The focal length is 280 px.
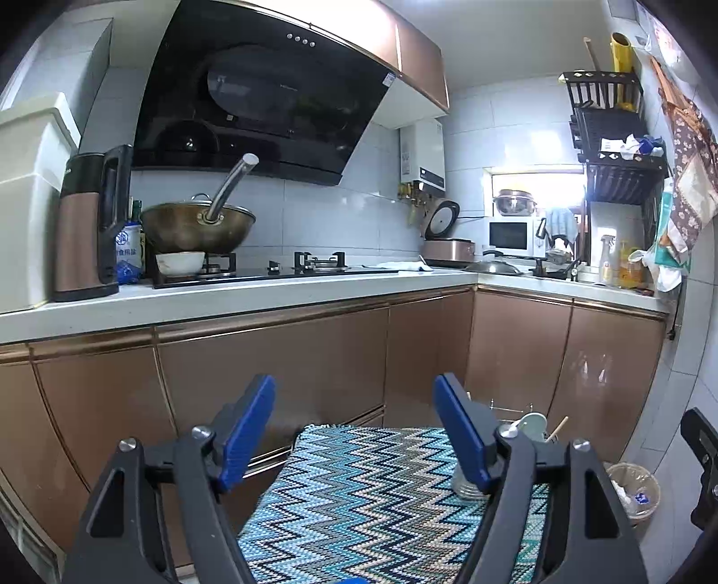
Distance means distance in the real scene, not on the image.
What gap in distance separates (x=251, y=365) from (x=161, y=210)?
0.403m

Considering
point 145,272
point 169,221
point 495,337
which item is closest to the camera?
point 169,221

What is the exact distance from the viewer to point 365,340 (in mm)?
704

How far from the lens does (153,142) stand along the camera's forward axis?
0.617 m

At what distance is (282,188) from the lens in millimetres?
1079

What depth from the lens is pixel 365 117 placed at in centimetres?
96.0

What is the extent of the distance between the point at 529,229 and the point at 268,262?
4.664 ft

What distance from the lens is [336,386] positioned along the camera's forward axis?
0.656 m

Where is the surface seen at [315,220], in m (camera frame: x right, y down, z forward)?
(-0.182, -0.372, 1.214)

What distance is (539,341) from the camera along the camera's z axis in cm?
94.3

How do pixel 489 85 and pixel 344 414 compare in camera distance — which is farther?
pixel 489 85

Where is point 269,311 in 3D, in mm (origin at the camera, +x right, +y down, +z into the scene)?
(-163, 18, 505)

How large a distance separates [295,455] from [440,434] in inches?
12.83

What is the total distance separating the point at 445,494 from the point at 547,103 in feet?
6.811

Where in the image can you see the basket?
(465, 488)

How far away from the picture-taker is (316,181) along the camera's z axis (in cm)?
112.7

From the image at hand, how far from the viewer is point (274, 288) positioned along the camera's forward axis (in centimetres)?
50.0

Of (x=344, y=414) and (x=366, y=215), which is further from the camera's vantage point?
(x=366, y=215)

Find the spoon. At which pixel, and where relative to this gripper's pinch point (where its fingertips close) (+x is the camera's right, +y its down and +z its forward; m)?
(532, 422), offset (0.280, 0.156, 0.209)

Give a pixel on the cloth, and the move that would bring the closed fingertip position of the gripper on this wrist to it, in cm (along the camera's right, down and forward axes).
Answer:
(368, 485), offset (2.4, 29.7, 28.9)
